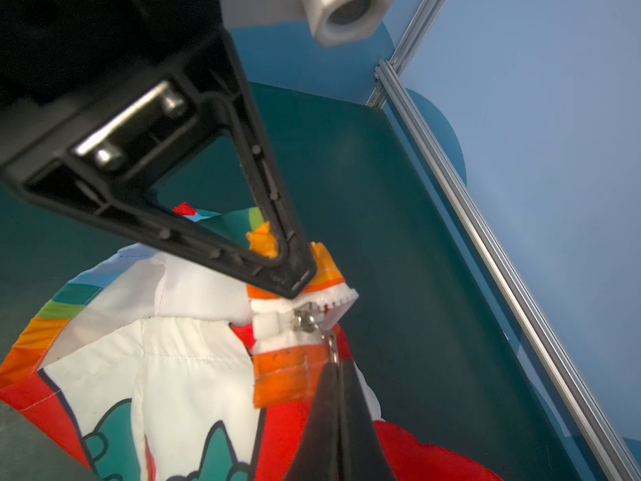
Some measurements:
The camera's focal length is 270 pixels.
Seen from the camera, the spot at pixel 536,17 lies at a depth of 42.0 centimeters.
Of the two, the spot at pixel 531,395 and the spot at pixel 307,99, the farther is the spot at pixel 307,99.
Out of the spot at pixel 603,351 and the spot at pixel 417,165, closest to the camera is the spot at pixel 603,351.
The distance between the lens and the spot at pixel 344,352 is 33.8 centimeters.
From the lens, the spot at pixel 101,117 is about 6.8 centimeters away.
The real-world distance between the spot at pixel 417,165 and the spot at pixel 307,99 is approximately 30.8 centimeters.
